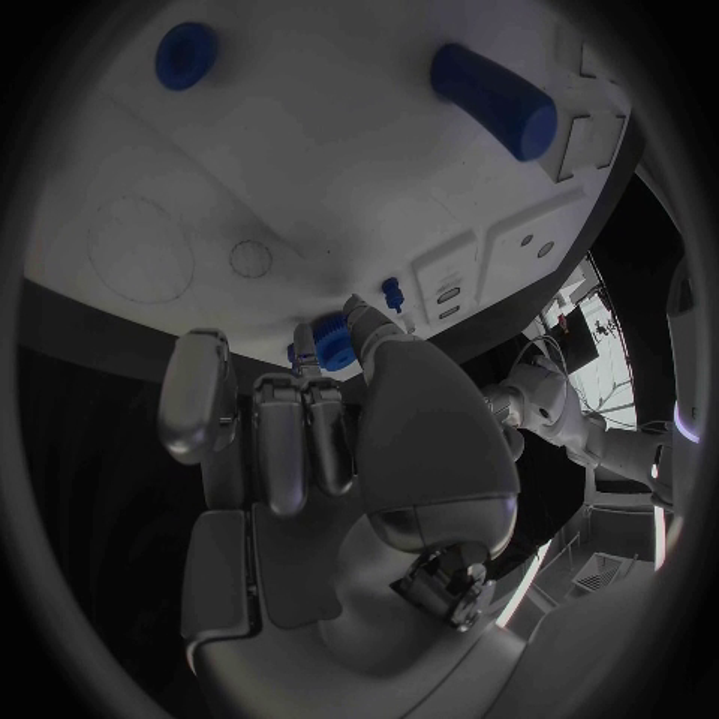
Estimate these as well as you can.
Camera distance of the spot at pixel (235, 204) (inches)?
2.7
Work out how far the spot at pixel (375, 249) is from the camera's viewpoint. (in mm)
120
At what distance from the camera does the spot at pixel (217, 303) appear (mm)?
113
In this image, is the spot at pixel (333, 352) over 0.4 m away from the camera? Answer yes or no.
no
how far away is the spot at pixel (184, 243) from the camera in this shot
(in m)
0.071
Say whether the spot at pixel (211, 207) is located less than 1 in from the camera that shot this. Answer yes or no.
no
